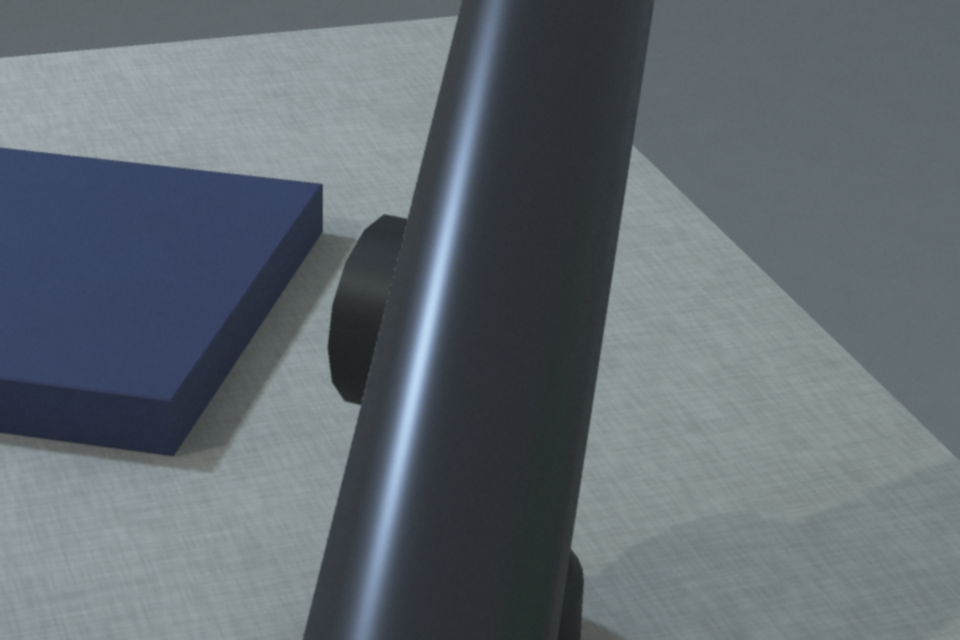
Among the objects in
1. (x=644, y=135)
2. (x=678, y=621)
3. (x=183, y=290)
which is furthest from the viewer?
(x=644, y=135)

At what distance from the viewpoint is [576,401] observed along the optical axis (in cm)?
48.3

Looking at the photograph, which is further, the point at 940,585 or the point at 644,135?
the point at 644,135

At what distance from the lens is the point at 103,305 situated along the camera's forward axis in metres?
0.97

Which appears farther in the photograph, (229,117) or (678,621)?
(229,117)

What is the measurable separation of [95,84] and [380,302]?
58.9 cm

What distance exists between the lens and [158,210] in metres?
1.06

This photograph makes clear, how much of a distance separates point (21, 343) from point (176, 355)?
0.07 meters

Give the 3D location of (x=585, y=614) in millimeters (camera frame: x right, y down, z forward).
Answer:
(38, 106, 826)

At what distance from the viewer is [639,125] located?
317.7cm

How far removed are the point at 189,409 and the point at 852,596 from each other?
275 mm

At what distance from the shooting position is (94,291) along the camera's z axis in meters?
0.99

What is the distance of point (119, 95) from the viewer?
49.59 inches

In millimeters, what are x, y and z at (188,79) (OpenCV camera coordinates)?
(-162, -134, 1284)

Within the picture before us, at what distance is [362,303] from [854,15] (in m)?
2.98

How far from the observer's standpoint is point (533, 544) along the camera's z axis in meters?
0.45

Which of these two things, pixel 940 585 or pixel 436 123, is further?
pixel 940 585

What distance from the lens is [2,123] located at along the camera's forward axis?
121.9cm

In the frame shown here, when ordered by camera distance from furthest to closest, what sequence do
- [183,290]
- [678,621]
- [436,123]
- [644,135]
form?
[644,135] → [183,290] → [678,621] → [436,123]

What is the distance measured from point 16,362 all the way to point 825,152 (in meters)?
2.29

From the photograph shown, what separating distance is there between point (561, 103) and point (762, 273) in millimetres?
560

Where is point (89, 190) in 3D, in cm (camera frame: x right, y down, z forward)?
(-18.3, -6.1, 108.1)

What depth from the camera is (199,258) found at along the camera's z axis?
1019 millimetres
